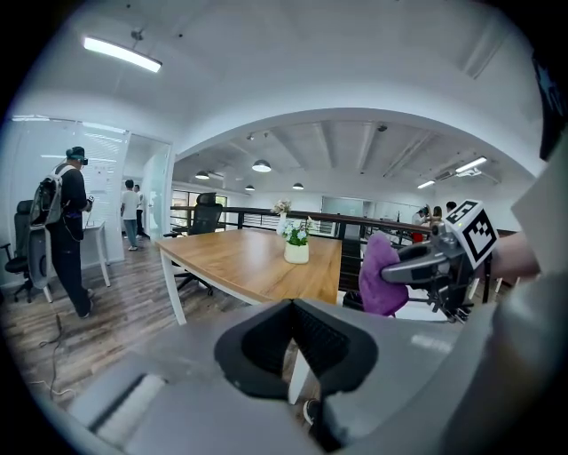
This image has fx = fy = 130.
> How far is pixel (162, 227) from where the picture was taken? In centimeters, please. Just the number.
231.3
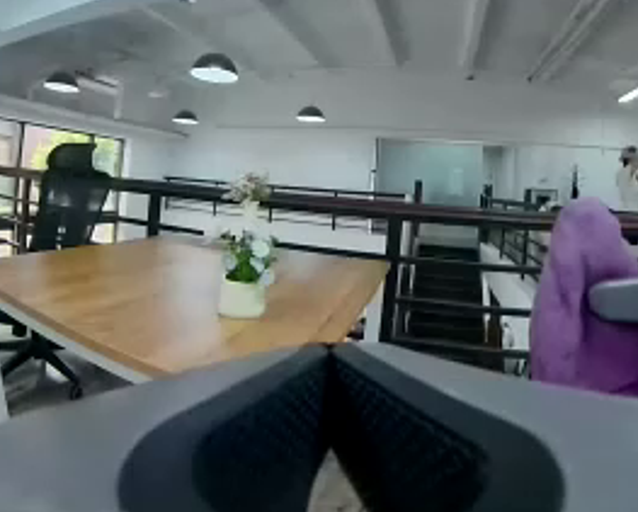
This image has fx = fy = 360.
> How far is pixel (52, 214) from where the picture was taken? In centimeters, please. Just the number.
165.9
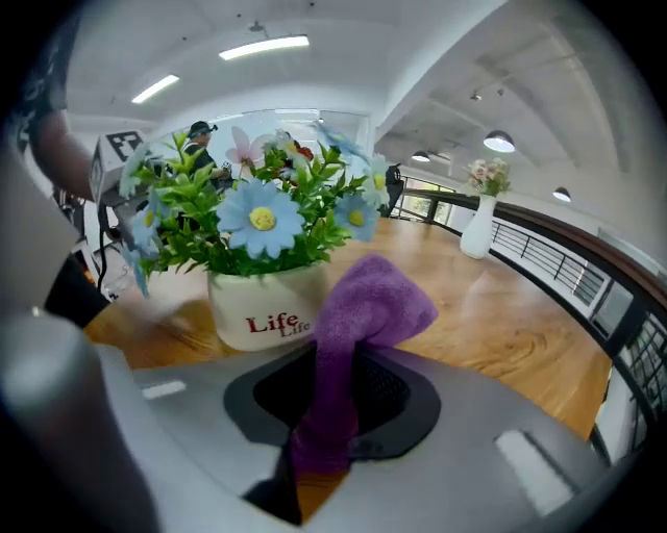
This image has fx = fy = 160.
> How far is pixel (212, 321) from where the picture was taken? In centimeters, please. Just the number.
14.9
